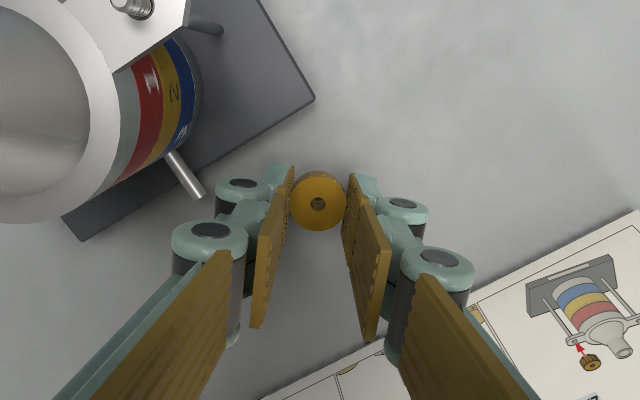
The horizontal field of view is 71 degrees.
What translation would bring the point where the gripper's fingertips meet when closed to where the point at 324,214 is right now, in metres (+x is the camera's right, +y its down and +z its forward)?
(0.003, 0.000, 0.018)

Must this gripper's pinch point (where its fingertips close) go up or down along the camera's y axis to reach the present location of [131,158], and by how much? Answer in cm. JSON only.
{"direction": "up", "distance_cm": 2.2}

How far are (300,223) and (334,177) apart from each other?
0.092 feet

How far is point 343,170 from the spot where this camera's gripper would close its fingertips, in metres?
0.07

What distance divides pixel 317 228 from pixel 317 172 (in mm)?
28

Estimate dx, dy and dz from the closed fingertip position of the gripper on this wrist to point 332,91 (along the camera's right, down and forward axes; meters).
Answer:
(0.008, -0.068, 0.049)

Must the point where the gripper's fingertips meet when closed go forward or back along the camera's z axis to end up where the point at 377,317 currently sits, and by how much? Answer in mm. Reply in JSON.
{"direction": "back", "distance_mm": 62}

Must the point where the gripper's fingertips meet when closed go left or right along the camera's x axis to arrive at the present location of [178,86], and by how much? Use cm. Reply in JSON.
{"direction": "left", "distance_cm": 6.0}

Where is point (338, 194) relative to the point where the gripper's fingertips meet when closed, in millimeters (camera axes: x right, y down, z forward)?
(10, -10, 15)

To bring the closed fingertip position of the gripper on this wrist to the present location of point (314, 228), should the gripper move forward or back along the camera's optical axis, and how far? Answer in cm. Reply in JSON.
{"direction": "forward", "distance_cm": 2.1}

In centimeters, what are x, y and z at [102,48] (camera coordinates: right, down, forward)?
(-6.3, -4.4, 13.0)

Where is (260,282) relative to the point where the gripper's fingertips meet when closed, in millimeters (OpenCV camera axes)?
(-17, 18, -66)

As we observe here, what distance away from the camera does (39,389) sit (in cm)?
30.8

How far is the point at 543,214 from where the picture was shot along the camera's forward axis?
10.65 inches

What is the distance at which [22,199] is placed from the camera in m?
0.14

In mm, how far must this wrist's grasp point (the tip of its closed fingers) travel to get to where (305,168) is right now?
67

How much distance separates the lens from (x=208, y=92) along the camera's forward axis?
23.3 cm

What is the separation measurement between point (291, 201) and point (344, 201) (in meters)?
0.03

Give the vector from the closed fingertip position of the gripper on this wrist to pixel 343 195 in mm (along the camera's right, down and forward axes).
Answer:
(12, -9, 15)

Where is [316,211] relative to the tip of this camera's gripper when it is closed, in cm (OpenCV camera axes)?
(-0.1, -0.1, 1.8)
